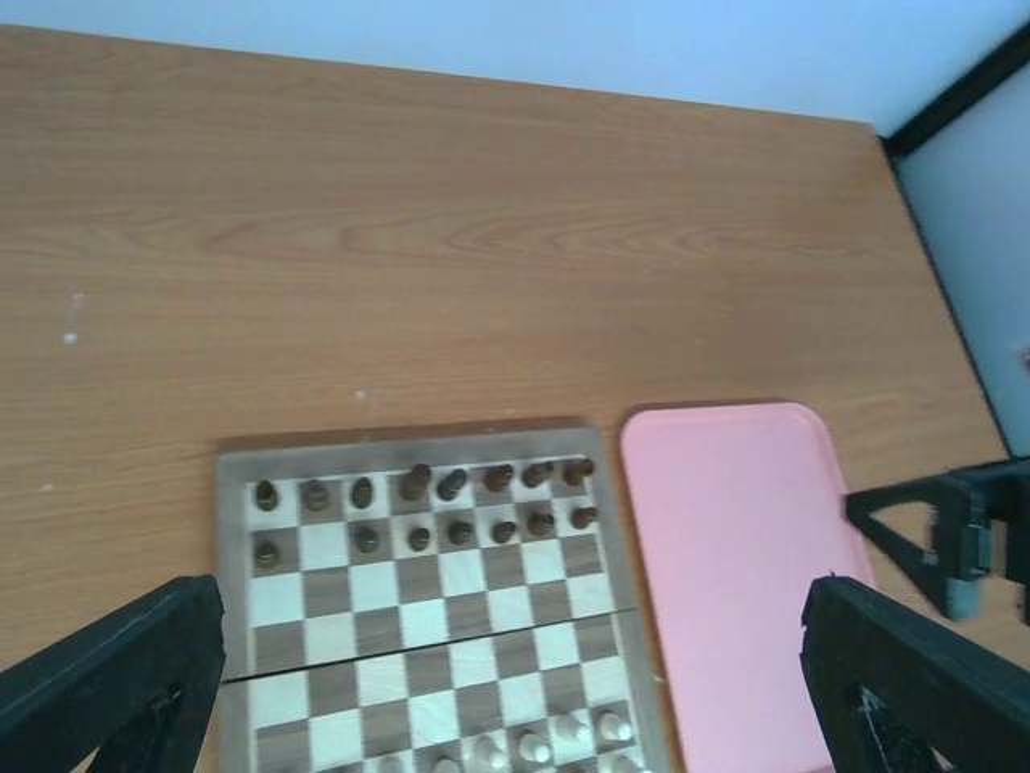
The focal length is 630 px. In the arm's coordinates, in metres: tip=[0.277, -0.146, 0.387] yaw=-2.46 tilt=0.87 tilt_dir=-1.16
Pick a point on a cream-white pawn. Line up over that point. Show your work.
Cream-white pawn: at (613, 728)
Spot straight below the gripper: (355, 641)
Gap right in the image: about 0.181 m
Gap up in the image: about -0.057 m
Image right, in the arm's axes = (cos(yaw), sin(yaw)) = (cos(-2.46), sin(-2.46)) = (-0.777, -0.630)
Image up, in the arm's axes = (-sin(yaw), cos(yaw)) = (0.630, -0.777)
Move = gap right * image right + gap up * image up = 0.181 * (-0.777, -0.630) + (-0.057) * (0.630, -0.777) = (-0.177, -0.070) m
Target = tip + move = (0.277, -0.146) + (-0.177, -0.070) = (0.100, -0.216) m
Length of the move = sqrt((-0.177)^2 + (-0.070)^2) = 0.190 m
Lined up before the move (within 0.02 m)? 0.190 >= 0.02, so no
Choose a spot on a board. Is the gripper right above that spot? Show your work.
Board: at (380, 644)
Spot straight below the gripper: (355, 641)
Gap right in the image: about 0.017 m
Gap up in the image: about -0.002 m
Image right, in the arm's axes = (cos(yaw), sin(yaw)) = (cos(-2.46), sin(-2.46)) = (-0.777, -0.630)
Image up, in the arm's axes = (-sin(yaw), cos(yaw)) = (0.630, -0.777)
Move = gap right * image right + gap up * image up = 0.017 * (-0.777, -0.630) + (-0.002) * (0.630, -0.777) = (-0.014, -0.009) m
Target = tip + move = (0.277, -0.146) + (-0.014, -0.009) = (0.263, -0.155) m
Length of the move = sqrt((-0.014)^2 + (-0.009)^2) = 0.017 m
Lined up (within 0.02 m)? 0.017 < 0.02, so yes
